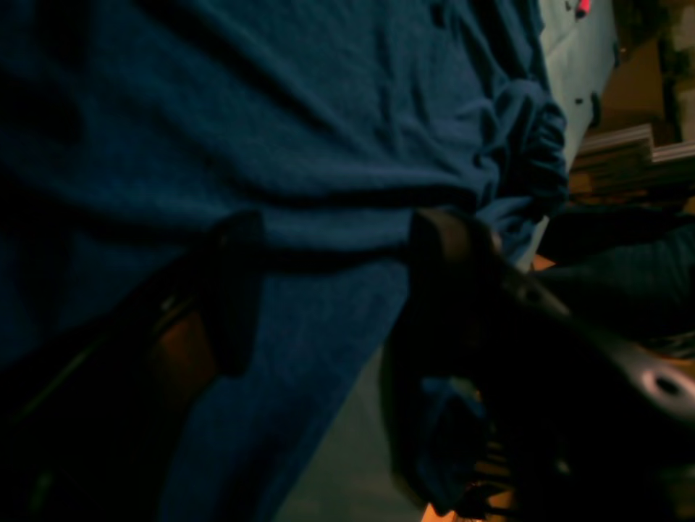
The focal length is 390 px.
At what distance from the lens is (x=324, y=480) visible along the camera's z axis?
0.604ft

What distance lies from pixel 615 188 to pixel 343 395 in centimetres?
96.4

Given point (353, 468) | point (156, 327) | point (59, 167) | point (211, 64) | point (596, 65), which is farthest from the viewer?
point (596, 65)

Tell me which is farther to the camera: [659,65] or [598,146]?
[659,65]

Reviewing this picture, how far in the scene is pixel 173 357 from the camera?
75 mm

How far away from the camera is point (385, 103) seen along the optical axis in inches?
8.99

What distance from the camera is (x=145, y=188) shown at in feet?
0.41

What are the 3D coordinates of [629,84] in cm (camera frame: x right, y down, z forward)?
(156.2, -97.7, 218.4)

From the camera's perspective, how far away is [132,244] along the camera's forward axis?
121mm

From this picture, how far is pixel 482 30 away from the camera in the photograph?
340mm

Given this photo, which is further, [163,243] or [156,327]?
[163,243]

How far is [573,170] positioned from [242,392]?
1005mm

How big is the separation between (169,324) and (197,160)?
84 mm

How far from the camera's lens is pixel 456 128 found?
28.7 cm

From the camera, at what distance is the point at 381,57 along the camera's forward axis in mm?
230

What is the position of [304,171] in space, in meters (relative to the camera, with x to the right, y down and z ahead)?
(-0.020, -0.040, 0.179)

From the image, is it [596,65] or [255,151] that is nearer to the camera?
[255,151]

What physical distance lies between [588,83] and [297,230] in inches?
30.04

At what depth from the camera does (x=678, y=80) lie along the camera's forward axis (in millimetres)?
2057

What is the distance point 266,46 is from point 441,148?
13.7 cm

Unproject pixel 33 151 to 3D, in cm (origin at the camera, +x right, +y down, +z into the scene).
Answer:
(-8.5, -2.9, 10.5)

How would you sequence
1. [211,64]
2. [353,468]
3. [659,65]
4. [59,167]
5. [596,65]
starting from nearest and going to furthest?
[59,167]
[211,64]
[353,468]
[596,65]
[659,65]

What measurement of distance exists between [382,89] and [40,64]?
0.542ft
